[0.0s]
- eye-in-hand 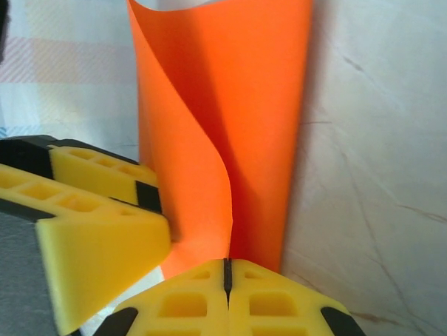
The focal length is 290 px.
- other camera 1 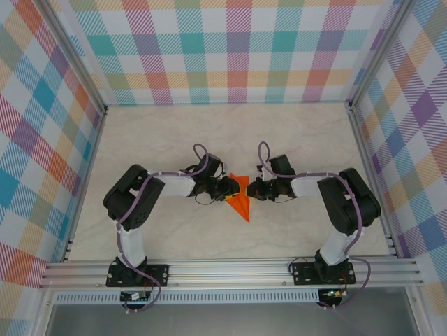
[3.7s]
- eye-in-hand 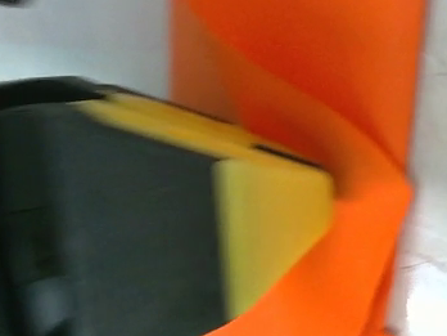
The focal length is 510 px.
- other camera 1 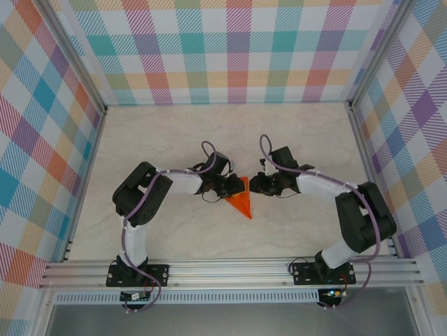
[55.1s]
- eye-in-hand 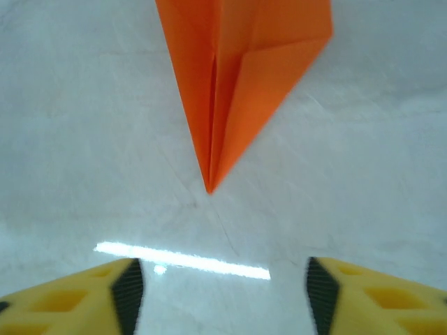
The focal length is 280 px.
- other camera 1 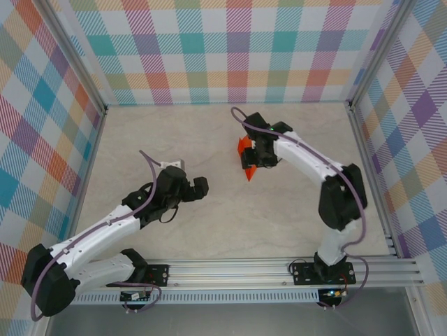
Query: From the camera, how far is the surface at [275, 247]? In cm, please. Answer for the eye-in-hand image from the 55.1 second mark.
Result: 21.1 cm
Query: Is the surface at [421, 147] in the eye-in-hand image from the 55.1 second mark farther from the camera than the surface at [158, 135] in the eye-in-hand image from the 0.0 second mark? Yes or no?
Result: yes
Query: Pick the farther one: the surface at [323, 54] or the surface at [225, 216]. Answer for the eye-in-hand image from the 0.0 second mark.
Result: the surface at [225, 216]
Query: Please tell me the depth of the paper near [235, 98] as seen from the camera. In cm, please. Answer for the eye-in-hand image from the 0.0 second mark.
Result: 8.6 cm
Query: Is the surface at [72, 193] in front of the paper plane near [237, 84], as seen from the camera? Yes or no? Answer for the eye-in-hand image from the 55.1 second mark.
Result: no
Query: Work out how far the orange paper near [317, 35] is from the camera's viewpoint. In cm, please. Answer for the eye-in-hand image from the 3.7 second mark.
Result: 13.6 cm
